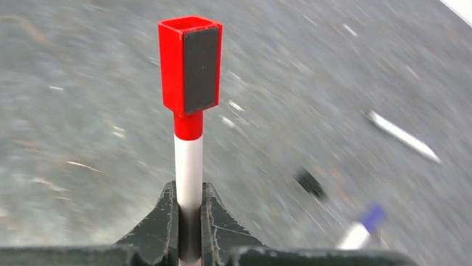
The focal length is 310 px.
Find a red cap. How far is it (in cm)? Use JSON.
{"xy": [189, 34], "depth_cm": 7.7}
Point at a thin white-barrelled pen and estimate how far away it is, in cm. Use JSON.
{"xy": [377, 120], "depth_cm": 36.3}
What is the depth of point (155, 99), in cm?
38.6
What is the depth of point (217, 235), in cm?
8.6
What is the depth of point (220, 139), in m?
0.361
